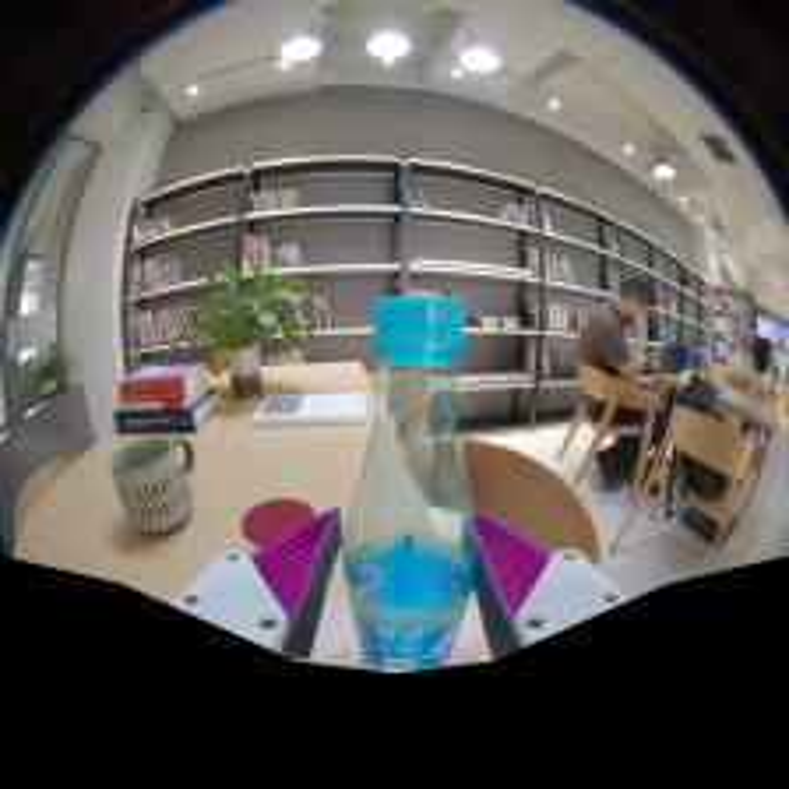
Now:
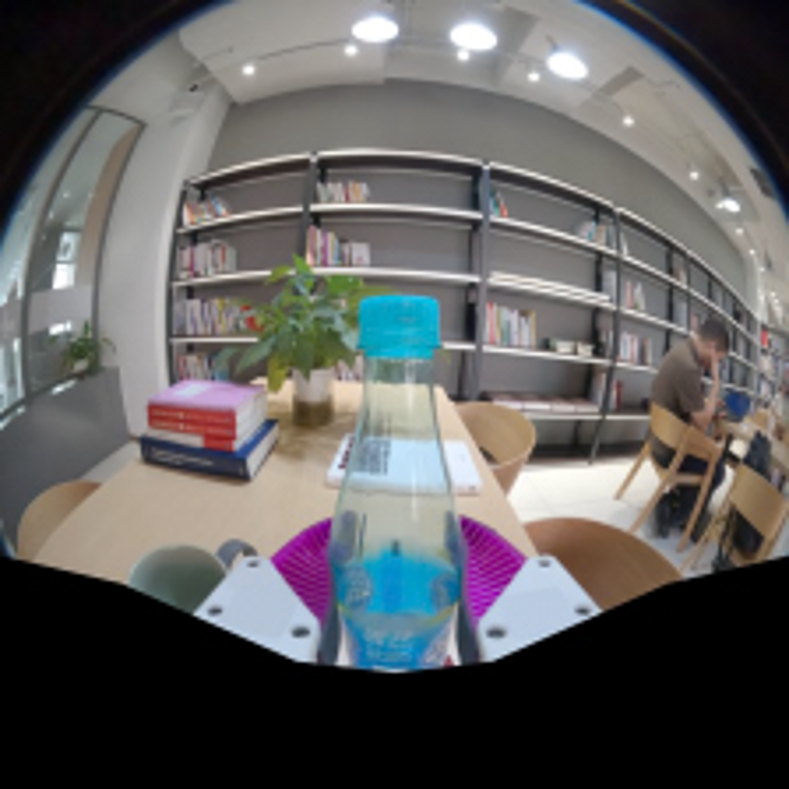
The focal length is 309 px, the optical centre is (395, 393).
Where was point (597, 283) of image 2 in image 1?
[520, 260]
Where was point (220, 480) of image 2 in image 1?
[174, 433]
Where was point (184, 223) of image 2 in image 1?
[134, 241]
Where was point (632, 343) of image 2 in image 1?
[562, 313]
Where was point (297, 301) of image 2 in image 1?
[228, 296]
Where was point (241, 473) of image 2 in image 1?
[189, 424]
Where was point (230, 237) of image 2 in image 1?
[175, 250]
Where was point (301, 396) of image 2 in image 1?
[235, 372]
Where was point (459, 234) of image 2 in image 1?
[382, 227]
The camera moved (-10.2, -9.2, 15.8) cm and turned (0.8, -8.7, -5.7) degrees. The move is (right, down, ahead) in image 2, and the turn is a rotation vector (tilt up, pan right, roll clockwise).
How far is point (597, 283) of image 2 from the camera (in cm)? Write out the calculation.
In image 1: (520, 260)
Lens distortion: too large to triangulate
Depth by eye ≈ 192.9 cm
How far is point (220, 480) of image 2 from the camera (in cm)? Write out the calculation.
In image 1: (174, 433)
Lens distortion: too large to triangulate
Depth by eye ≈ 42.6 cm
